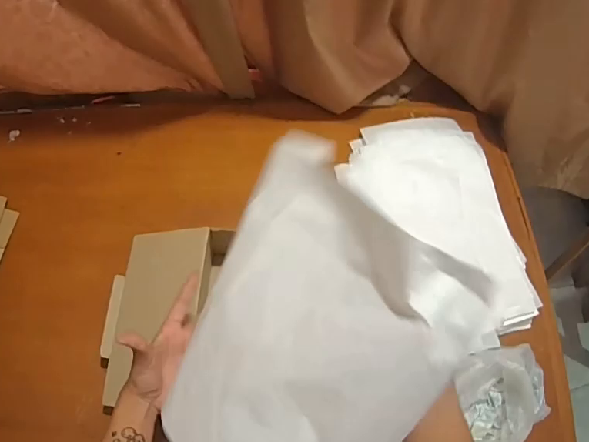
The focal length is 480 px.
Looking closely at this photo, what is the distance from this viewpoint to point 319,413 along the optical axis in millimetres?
253

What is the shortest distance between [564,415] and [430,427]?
519 millimetres

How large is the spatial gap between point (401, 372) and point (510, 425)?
511 mm

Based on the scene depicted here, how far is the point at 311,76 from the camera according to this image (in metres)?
0.826

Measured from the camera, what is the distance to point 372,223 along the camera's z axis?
10.42 inches

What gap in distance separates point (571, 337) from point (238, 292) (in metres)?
1.612

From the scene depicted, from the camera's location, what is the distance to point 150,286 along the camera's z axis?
694 millimetres

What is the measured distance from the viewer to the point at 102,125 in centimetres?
86.9

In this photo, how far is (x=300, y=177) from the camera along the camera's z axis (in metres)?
0.327

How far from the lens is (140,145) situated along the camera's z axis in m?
0.861

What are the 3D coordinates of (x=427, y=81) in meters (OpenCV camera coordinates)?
(0.304, -0.310, 1.013)

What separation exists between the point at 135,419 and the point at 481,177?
0.726 metres

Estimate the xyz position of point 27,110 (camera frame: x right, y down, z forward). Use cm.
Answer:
(-55.7, -22.7, 86.2)

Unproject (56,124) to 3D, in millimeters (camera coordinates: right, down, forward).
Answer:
(-477, -191, 856)

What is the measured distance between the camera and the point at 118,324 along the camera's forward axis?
2.112ft

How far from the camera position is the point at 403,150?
0.871 m

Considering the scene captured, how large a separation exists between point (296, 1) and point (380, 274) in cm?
54.4
